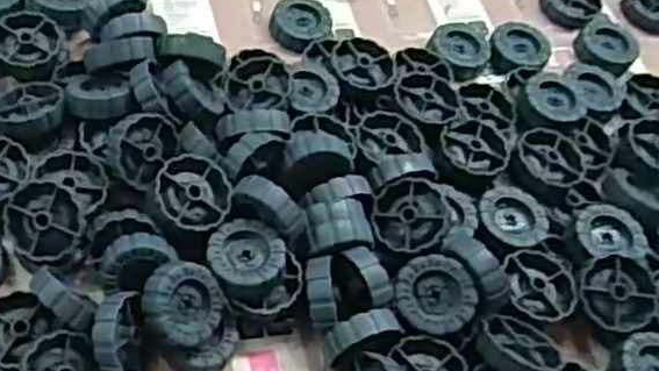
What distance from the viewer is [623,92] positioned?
21.88 inches

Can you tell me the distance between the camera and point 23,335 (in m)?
0.363

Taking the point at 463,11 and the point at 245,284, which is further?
the point at 463,11

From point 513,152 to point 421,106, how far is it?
5.7cm

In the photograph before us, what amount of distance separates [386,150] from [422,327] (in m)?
0.108

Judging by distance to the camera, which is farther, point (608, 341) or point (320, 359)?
point (608, 341)

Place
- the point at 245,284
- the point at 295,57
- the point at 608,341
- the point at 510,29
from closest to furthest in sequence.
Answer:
the point at 245,284 → the point at 608,341 → the point at 295,57 → the point at 510,29

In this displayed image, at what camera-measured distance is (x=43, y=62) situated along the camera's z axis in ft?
1.442

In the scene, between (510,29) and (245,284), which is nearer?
(245,284)

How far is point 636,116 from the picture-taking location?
0.540 meters

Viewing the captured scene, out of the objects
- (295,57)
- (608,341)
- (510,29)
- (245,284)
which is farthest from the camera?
(510,29)

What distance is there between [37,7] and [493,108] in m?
0.282

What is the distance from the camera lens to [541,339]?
16.63 inches

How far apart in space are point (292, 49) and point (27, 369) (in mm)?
262

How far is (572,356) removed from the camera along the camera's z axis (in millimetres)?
450

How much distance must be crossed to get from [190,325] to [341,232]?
0.089 meters

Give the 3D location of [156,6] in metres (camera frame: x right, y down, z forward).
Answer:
(-0.112, -0.117, 0.517)

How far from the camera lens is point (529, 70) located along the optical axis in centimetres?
54.4

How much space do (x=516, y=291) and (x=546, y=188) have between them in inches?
2.88

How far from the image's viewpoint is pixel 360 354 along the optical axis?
39.0cm

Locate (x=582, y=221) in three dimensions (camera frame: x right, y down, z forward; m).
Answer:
(0.134, 0.020, 0.474)

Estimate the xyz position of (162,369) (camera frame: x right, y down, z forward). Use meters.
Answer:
(-0.081, 0.089, 0.385)

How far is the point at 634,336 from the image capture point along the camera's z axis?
442 millimetres
